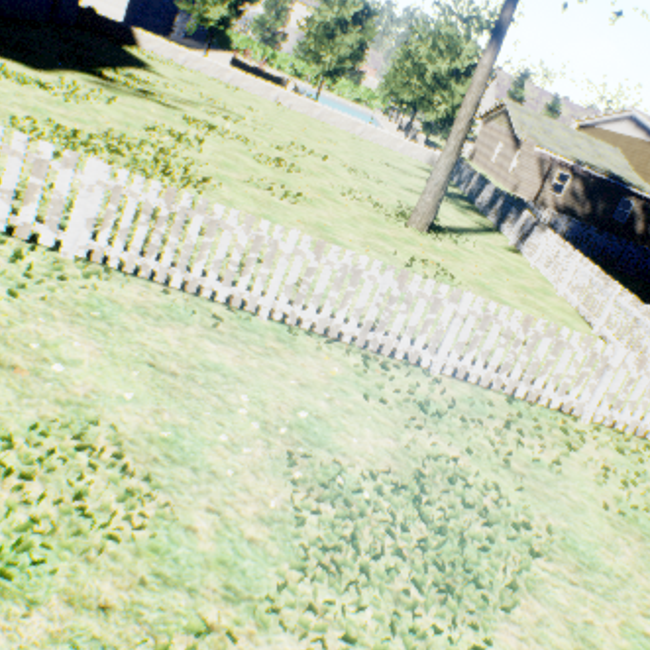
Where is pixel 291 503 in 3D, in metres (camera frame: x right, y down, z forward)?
(-0.23, 1.46, 5.60)

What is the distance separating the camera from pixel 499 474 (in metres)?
7.10

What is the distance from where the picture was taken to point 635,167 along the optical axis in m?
43.6

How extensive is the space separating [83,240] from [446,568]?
573 cm

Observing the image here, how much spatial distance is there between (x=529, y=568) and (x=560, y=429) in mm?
3376

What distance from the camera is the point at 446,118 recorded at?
117ft

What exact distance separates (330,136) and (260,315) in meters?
23.1

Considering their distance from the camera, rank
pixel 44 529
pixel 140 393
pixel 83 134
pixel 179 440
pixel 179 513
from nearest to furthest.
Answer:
pixel 44 529 < pixel 179 513 < pixel 179 440 < pixel 140 393 < pixel 83 134

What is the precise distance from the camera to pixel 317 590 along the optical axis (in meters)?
4.79

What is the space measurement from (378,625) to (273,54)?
65425mm

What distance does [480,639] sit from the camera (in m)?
4.90

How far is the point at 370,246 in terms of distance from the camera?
13985 millimetres

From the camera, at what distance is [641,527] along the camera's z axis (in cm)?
707

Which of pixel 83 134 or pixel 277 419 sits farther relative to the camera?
pixel 83 134

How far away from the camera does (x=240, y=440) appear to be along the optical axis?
20.1ft

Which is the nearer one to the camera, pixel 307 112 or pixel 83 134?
pixel 83 134

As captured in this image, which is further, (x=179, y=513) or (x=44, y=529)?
(x=179, y=513)

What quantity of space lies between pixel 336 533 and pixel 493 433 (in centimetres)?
326

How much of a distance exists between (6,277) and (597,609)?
678 cm

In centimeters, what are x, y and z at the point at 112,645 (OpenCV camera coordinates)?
(-115, 178, 407)

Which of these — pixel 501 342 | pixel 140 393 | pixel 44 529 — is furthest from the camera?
pixel 501 342

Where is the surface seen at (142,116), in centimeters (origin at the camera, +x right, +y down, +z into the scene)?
(-488, -579, 1767)

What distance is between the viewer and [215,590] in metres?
4.60
